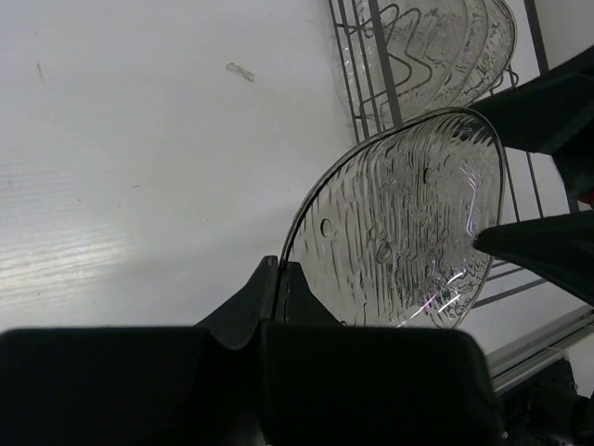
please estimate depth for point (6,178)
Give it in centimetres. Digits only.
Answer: 27.6
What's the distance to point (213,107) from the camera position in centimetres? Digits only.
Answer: 35.5
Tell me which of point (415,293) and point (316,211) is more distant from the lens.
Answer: point (415,293)
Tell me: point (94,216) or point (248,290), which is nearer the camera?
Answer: point (248,290)
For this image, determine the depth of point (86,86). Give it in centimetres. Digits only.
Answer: 30.7
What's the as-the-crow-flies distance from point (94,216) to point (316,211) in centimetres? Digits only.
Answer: 23.1
